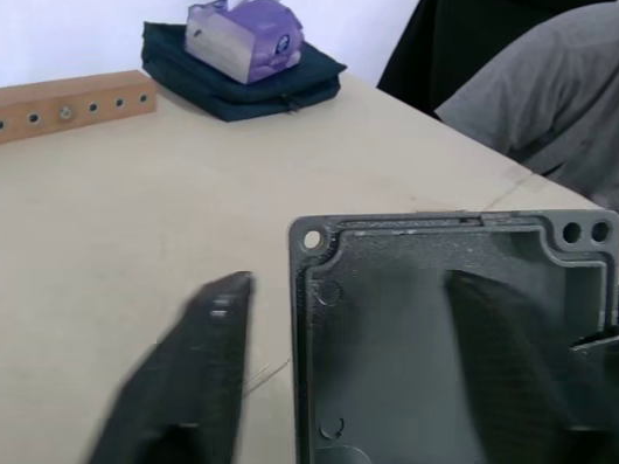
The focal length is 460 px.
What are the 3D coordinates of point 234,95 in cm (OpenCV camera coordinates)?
(-8.1, -14.6, 49.6)

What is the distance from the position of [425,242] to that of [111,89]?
0.425m

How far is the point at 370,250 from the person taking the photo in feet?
0.339

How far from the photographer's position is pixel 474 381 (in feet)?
0.287

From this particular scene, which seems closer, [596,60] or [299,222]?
[299,222]

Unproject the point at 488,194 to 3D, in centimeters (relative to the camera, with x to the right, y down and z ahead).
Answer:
(20.5, -4.3, 53.0)

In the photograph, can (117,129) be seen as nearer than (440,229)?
No

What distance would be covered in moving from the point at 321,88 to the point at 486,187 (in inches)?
9.54

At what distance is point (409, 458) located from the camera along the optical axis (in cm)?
11.0

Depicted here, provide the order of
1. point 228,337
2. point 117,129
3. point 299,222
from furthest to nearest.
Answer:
1. point 117,129
2. point 299,222
3. point 228,337

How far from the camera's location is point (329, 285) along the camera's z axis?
105 millimetres

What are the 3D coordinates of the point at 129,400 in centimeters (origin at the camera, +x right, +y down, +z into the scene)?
(-2.5, 2.3, 6.1)

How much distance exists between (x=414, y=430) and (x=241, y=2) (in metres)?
0.512

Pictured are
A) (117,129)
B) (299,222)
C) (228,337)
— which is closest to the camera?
(228,337)

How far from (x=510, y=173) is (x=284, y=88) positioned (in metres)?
0.317

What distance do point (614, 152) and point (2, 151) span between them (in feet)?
2.739

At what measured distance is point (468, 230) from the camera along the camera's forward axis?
10.4 cm

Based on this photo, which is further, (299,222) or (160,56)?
(160,56)

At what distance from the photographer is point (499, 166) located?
61.9 cm

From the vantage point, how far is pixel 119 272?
0.303 metres

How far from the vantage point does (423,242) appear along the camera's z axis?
10.6cm

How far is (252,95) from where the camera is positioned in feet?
1.673

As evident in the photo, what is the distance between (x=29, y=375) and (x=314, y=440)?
0.195 m
